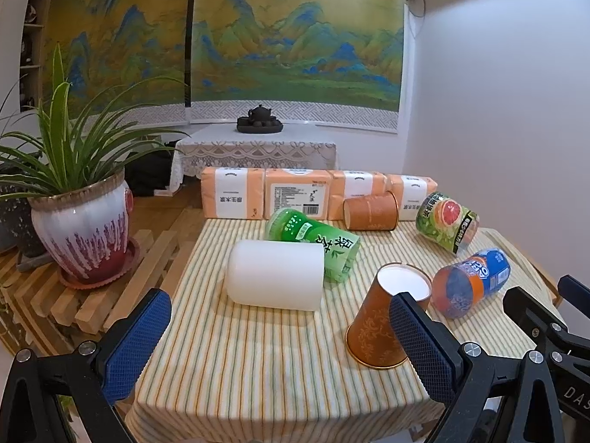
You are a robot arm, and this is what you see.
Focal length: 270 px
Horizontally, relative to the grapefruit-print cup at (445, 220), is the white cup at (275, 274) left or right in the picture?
left
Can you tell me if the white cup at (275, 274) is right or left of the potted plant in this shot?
right
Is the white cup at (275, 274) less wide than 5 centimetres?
nope
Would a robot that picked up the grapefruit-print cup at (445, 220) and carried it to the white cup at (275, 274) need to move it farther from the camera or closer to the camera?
closer
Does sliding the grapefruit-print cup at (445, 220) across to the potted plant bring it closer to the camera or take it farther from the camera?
closer
